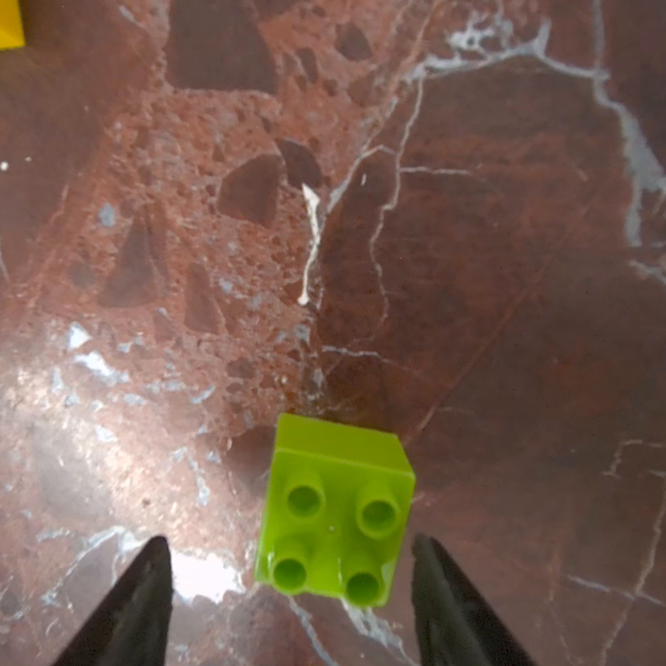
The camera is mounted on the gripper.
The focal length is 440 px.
[INFO] fingertip move to the small green brick at 334,515 (L/R, U/D, F/B): right by 1 cm; up by 0 cm; forward by 1 cm
